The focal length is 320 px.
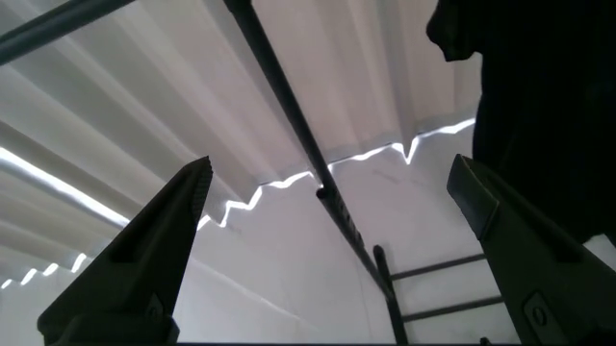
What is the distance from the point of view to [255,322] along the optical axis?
3.978 feet

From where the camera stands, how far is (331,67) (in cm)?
107.6

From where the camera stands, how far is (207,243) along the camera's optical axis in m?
1.495

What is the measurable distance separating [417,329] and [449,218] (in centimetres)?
41.9

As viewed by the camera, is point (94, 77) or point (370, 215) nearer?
point (94, 77)

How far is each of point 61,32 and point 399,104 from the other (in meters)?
1.089

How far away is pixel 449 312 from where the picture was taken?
1.013 metres

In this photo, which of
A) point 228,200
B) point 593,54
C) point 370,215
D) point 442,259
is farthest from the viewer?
point 228,200

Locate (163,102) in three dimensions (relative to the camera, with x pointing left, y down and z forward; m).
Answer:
(0.492, -0.251, 1.066)

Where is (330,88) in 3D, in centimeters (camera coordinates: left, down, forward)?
(-9.1, -32.0, 115.7)

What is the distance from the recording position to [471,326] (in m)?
0.975

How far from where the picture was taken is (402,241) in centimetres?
119.8

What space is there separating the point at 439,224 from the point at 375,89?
567 mm

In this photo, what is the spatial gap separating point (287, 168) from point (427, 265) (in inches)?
29.45

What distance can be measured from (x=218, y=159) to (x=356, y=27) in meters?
0.760

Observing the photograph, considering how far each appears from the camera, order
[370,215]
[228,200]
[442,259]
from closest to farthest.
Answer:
1. [442,259]
2. [370,215]
3. [228,200]

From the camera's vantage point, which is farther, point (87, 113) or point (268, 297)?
point (268, 297)

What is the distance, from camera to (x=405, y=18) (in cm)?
95.5

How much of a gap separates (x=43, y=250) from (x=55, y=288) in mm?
236

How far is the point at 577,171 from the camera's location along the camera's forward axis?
0.483 m

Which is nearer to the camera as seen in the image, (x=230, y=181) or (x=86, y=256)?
(x=230, y=181)

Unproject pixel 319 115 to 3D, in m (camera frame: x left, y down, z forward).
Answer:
(-0.053, -0.240, 1.261)

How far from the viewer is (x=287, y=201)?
1.479 metres
